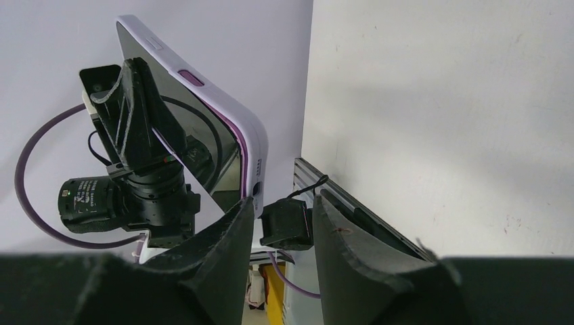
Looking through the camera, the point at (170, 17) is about 0.641 m away.
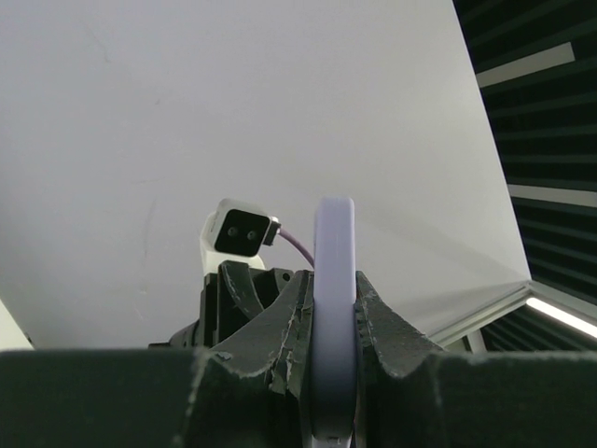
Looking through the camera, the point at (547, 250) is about 3.121 m away.
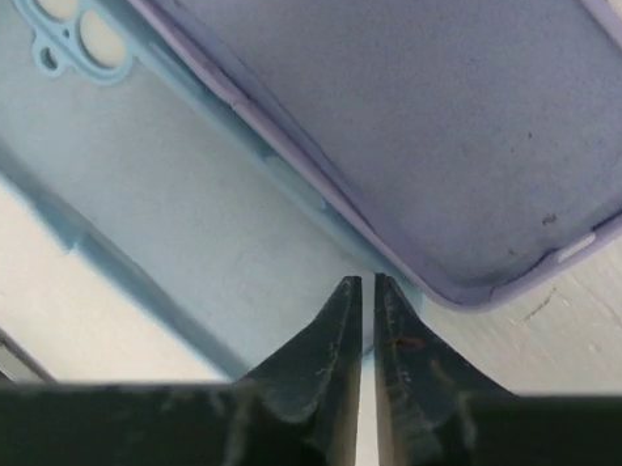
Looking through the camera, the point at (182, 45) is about 0.142 m away.
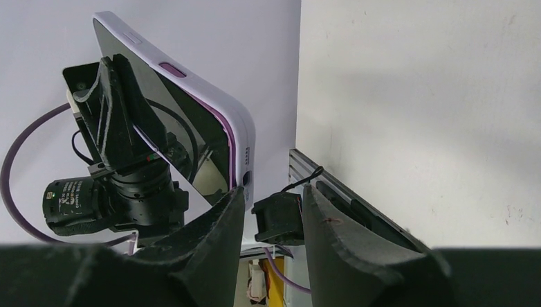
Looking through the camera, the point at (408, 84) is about 0.342 m away.
